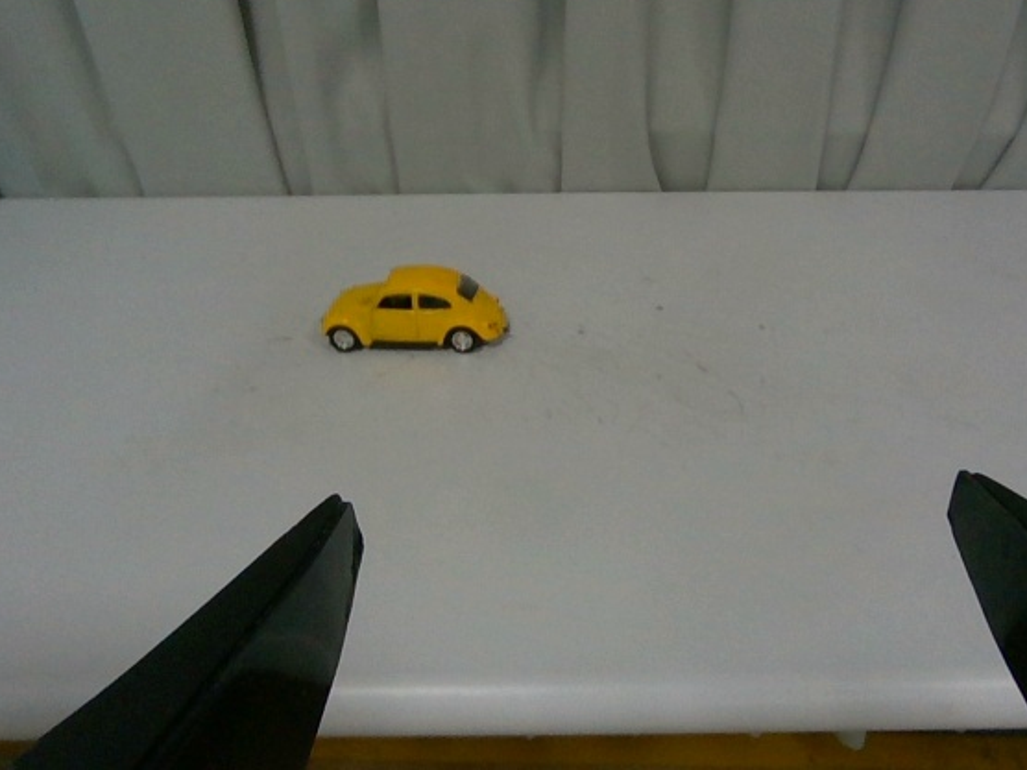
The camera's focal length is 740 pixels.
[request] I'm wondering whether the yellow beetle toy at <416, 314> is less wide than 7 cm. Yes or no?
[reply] yes
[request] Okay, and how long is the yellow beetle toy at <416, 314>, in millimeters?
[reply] 110 mm
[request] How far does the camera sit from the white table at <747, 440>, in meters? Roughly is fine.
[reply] 0.45 m
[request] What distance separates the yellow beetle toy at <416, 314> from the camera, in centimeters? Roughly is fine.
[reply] 45 cm
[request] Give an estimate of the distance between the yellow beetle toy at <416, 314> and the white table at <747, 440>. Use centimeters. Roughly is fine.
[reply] 22 cm
